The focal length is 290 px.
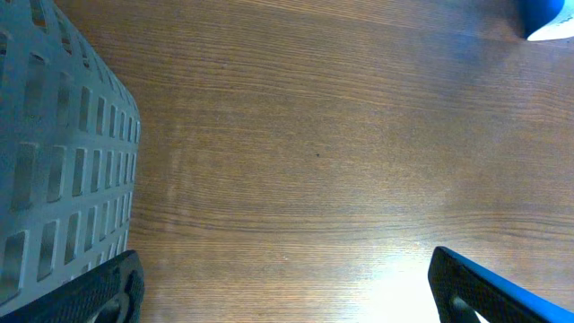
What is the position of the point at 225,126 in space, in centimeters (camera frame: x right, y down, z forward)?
(-7.2, -4.2, 33.8)

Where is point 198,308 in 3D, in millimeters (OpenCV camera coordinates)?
(-102, 166, 330)

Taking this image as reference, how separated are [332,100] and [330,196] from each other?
0.116m

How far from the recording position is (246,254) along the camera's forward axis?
1.112 feet

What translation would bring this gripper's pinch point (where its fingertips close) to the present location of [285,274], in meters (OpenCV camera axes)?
(-0.002, 0.100, 0.250)

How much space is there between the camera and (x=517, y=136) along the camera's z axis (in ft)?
1.301

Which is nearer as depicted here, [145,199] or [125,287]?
[125,287]

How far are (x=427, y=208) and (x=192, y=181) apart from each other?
0.294m

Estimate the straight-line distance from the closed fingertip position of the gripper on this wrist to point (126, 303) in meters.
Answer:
0.050

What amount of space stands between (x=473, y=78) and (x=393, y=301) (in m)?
0.311

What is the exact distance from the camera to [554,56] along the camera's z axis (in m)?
0.407

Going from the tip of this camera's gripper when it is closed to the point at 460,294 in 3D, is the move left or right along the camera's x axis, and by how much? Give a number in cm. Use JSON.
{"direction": "right", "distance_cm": 4.7}

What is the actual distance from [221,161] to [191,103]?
0.244 ft

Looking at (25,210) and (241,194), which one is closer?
(25,210)

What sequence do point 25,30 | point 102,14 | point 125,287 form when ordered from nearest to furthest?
point 125,287
point 25,30
point 102,14

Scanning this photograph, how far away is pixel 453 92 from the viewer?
38.3 cm

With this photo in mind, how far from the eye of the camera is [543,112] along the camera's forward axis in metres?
0.403

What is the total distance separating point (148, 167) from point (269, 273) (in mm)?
184

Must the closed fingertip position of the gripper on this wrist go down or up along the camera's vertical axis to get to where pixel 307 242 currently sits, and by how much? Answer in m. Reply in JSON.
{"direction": "down", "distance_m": 0.063}

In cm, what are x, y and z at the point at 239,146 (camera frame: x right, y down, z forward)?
(-5.7, -1.8, 33.9)

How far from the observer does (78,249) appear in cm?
17.3

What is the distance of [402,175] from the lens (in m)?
0.370

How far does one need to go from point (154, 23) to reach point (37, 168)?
0.860 feet

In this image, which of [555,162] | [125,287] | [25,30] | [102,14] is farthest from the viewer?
[555,162]

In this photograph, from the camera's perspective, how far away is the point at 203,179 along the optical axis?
13.10 inches

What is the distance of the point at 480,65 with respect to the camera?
389 mm
